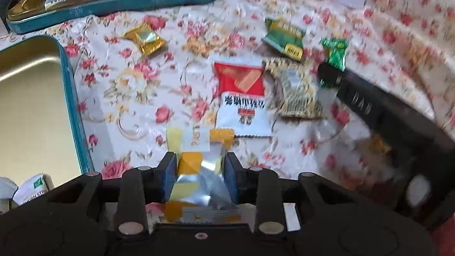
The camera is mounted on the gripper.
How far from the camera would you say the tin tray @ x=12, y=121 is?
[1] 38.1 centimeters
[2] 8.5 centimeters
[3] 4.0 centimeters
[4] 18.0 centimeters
4
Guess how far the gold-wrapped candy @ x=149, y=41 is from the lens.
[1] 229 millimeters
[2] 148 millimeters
1
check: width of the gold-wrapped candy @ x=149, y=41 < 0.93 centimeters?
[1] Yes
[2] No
2
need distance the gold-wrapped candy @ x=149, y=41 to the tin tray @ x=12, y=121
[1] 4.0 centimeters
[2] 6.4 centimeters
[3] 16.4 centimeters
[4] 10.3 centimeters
3
